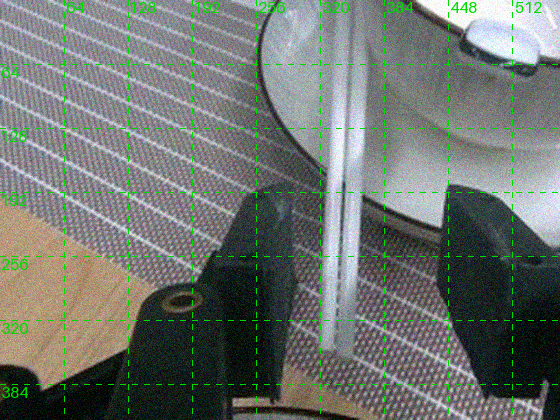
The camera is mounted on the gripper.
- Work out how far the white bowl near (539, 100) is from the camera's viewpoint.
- The white bowl near (539, 100) sits about 0.126 metres away.
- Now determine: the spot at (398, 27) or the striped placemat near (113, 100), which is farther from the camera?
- That's the striped placemat near (113, 100).
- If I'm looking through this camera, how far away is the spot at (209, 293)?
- The depth is 0.074 metres.
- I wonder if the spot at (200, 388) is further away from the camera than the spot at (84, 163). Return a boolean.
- false
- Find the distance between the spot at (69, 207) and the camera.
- Close to 0.188 metres.
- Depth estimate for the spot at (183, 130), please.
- The camera is 0.208 metres from the spot at (183, 130).
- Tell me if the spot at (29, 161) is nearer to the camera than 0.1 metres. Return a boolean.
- false
